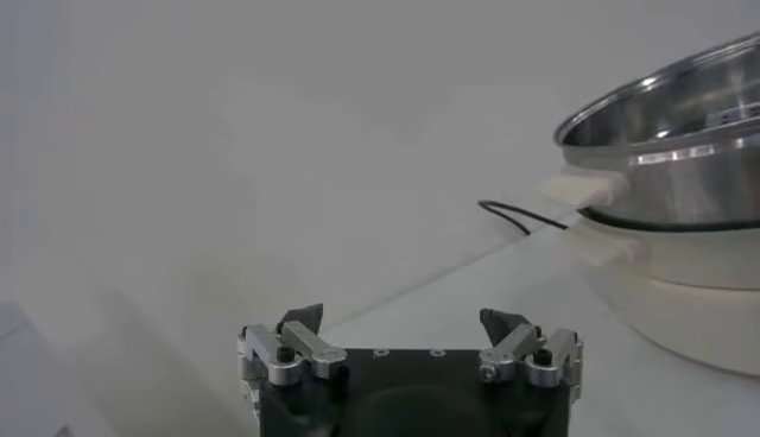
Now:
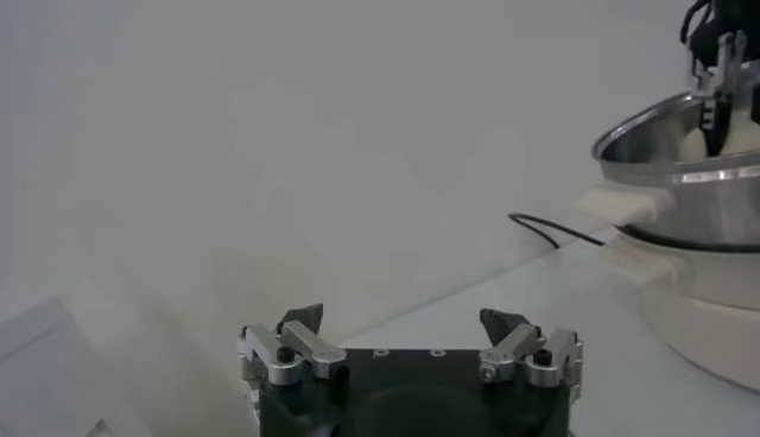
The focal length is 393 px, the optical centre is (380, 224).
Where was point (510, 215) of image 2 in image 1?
[480, 203]
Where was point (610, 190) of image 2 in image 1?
[571, 174]
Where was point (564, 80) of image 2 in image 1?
[530, 66]
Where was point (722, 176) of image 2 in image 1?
[675, 156]
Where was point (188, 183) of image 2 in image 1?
[149, 178]
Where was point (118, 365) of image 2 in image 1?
[82, 369]
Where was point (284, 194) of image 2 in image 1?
[250, 187]
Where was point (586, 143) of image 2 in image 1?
[553, 129]
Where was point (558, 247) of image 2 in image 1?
[529, 233]
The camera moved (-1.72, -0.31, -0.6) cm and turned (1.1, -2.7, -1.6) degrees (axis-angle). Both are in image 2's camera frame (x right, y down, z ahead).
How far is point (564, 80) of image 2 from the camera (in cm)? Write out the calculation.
Match in image 1: (530, 66)
Lens distortion: small
Corrected for the turn = (530, 66) rotated by (-1.1, 2.7, 1.6) degrees = (555, 76)
Shift in x = 555 - 564 = -9 px, too small to triangulate
Estimated depth ≈ 61.6 cm
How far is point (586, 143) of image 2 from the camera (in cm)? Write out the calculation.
Match in image 1: (553, 129)
Lens distortion: small
Corrected for the turn = (553, 129) rotated by (-1.1, 2.7, 1.6) degrees = (577, 140)
Shift in x = 577 - 586 = -9 px, too small to triangulate
Estimated depth ≈ 64.5 cm
